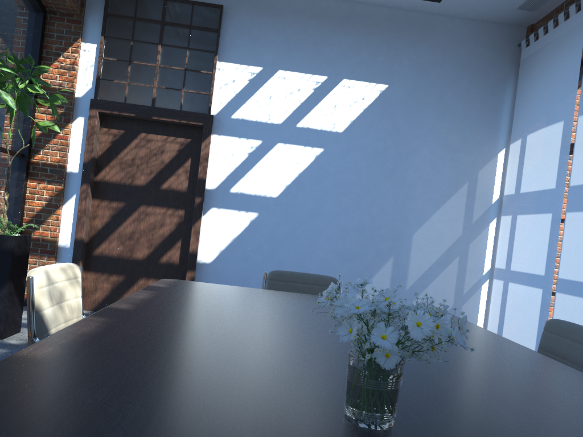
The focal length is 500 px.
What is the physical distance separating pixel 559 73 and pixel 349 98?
87.4 inches

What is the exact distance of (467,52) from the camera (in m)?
6.07

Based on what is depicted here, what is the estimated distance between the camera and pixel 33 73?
14.2 ft

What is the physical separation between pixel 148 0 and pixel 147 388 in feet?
18.8

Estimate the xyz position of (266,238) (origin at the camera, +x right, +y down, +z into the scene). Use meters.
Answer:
(-0.30, -0.01, 5.97)

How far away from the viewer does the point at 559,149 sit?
4972mm

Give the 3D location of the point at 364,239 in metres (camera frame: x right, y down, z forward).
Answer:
(0.88, 0.01, 6.04)

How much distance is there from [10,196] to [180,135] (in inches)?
77.6

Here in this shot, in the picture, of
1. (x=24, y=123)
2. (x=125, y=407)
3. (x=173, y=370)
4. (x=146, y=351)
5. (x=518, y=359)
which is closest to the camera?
(x=125, y=407)

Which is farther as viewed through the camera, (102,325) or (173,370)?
(102,325)

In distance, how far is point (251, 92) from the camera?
592cm

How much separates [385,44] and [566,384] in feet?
17.0

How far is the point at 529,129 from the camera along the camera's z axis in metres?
5.60

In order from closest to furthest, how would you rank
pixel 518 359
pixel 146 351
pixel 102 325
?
pixel 146 351, pixel 102 325, pixel 518 359

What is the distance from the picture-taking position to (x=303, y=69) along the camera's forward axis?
19.5 feet

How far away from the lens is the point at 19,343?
4.23 meters

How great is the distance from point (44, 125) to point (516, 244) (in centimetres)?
505

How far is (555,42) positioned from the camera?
5.28 m

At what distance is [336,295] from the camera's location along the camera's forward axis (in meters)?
1.03

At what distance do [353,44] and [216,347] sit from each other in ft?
17.2

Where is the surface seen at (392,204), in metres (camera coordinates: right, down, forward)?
(1.21, -0.41, 6.05)

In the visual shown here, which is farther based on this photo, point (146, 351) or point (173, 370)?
point (146, 351)

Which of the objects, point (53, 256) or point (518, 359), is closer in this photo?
point (518, 359)
